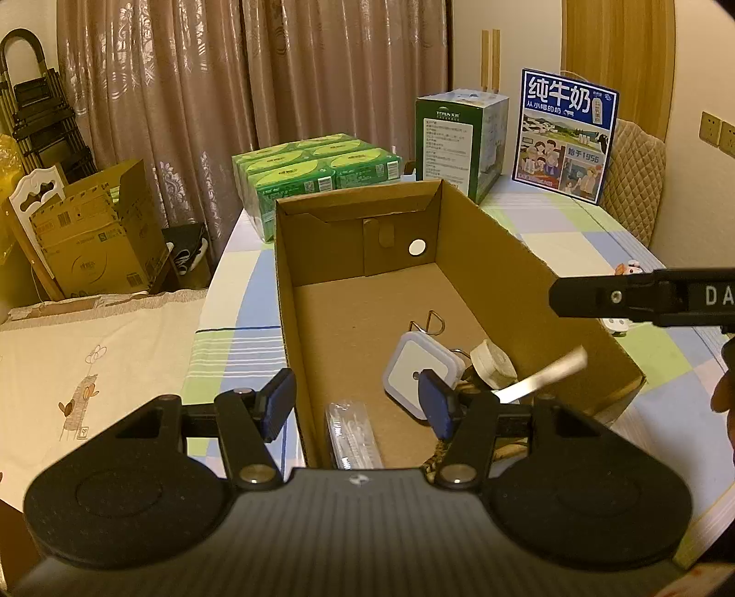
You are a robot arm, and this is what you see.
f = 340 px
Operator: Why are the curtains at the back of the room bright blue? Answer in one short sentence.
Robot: The curtains aren't bright blue; they are a brownish-pink colour.
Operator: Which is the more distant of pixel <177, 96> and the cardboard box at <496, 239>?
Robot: pixel <177, 96>
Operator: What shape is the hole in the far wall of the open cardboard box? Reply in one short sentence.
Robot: The hole is round.
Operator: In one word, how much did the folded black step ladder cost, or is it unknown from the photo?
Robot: Unknown
